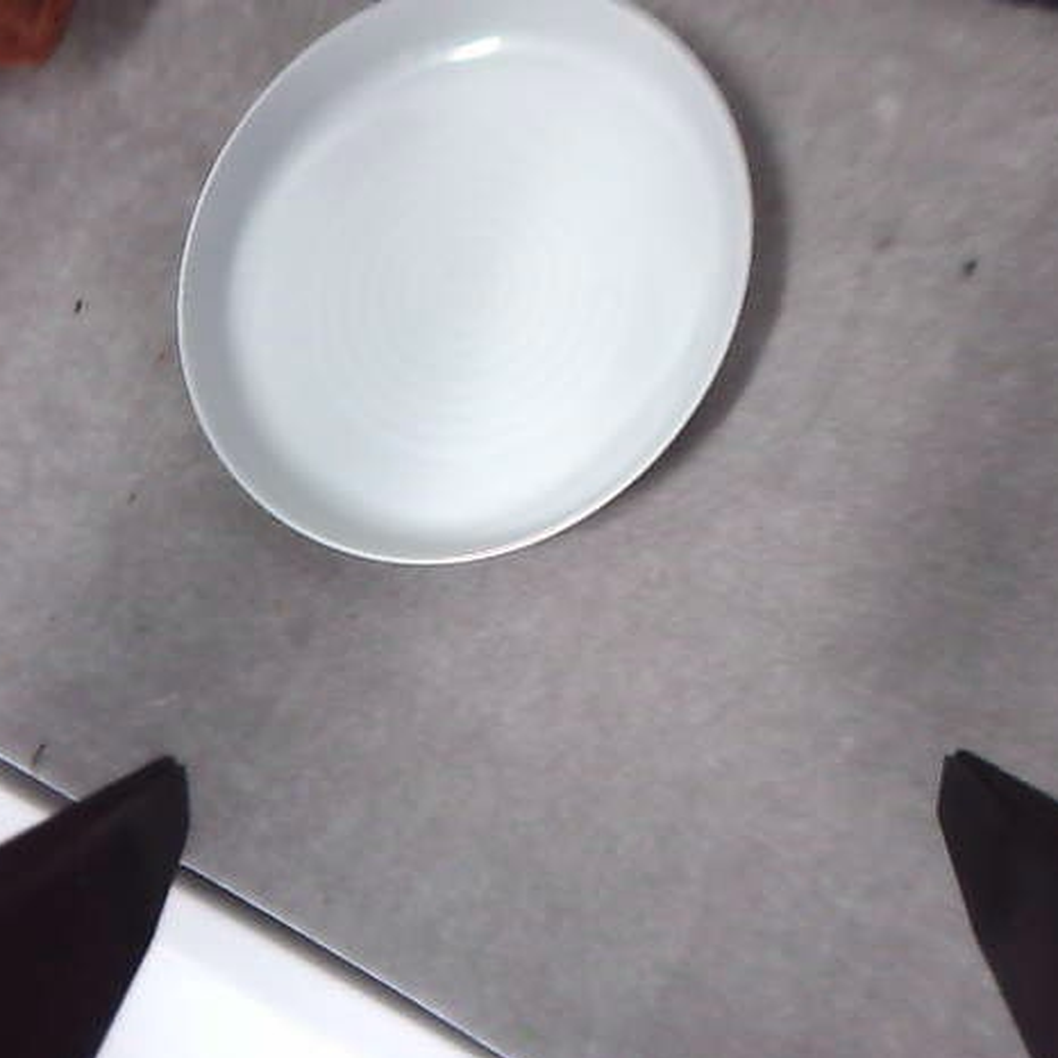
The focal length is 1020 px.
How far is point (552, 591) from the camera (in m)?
0.306
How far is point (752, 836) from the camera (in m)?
0.279
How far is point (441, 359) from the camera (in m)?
0.324
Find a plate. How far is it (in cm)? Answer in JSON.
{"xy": [466, 259], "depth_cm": 32.8}
